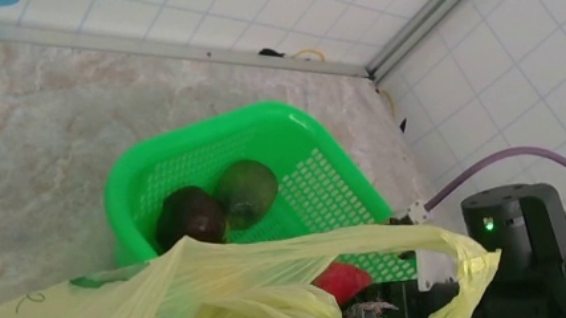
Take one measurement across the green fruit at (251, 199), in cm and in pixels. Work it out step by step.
Actual size ≈ 5.9 cm
Endpoints: (224, 172), (266, 214)
Size in the image = √((266 − 224)² + (214 − 172)²) = 59 px
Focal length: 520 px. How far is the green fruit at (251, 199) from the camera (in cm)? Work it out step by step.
Distance = focal length × actual size ÷ size in the image = 520 × 5.9 ÷ 59 = 52.0 cm
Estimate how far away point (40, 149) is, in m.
0.45
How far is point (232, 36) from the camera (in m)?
0.72
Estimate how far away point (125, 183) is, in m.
0.38
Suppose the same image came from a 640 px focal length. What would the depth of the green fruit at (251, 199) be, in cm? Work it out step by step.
Distance = focal length × actual size ÷ size in the image = 640 × 5.9 ÷ 59 = 64.0 cm
